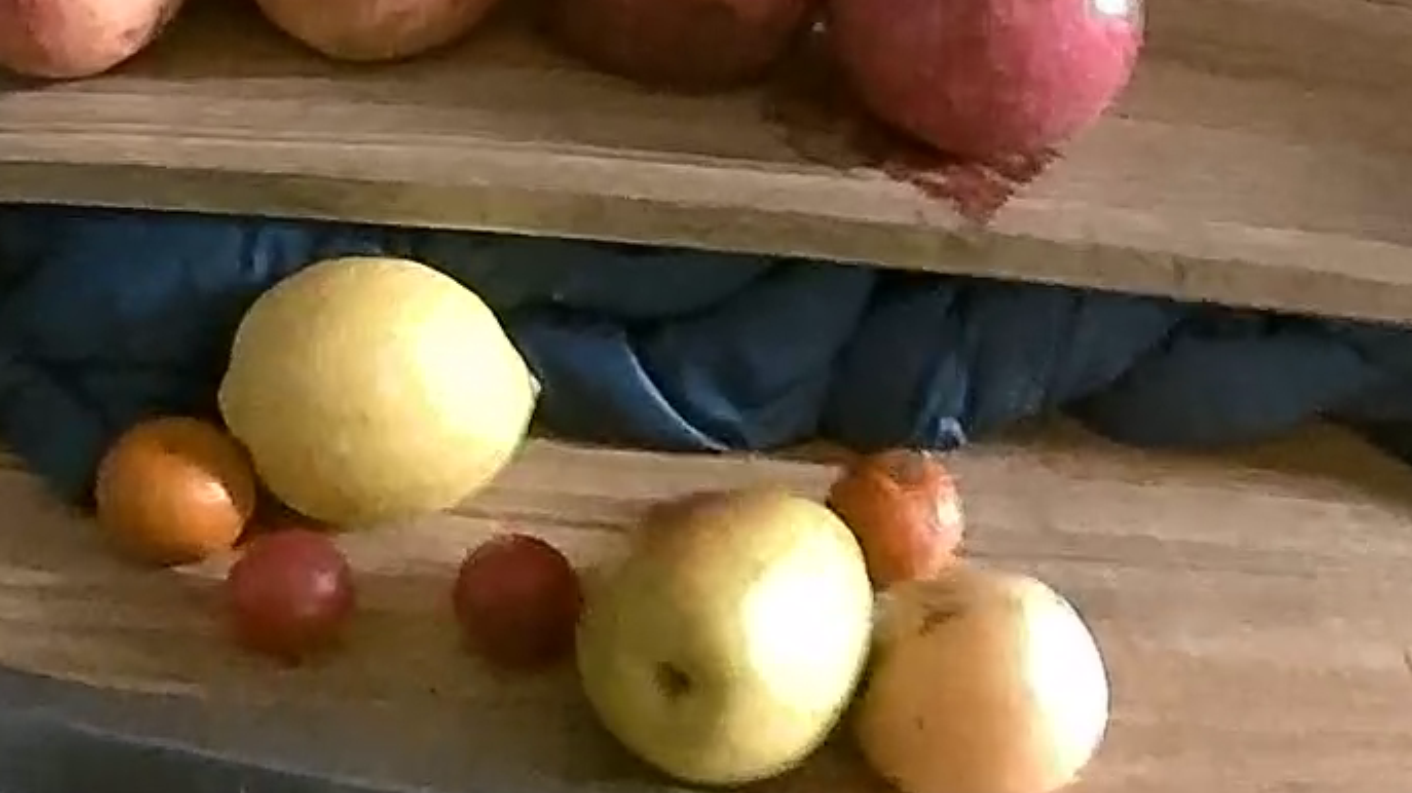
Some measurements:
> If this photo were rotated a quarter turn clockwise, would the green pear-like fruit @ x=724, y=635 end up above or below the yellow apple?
Above.
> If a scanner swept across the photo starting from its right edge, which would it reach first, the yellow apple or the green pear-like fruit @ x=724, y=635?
The yellow apple.
